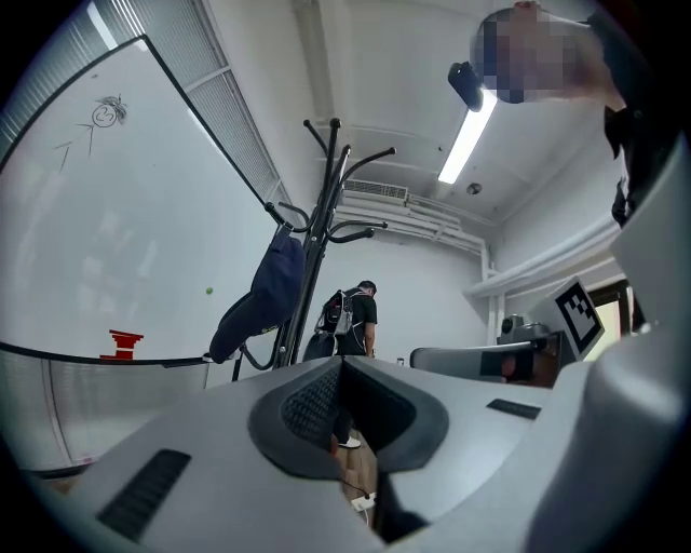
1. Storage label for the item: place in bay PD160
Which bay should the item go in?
PD160
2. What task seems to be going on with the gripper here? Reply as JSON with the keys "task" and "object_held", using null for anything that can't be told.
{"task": null, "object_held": null}
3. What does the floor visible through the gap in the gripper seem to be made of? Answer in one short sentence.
The floor seems to be made of wood or a wood-look material.
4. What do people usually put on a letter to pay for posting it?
A postage stamp
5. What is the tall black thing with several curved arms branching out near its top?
A coat rack
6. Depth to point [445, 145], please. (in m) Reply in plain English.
The camera is 1.51 metres from point [445, 145].
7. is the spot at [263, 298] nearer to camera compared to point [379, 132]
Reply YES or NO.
YES
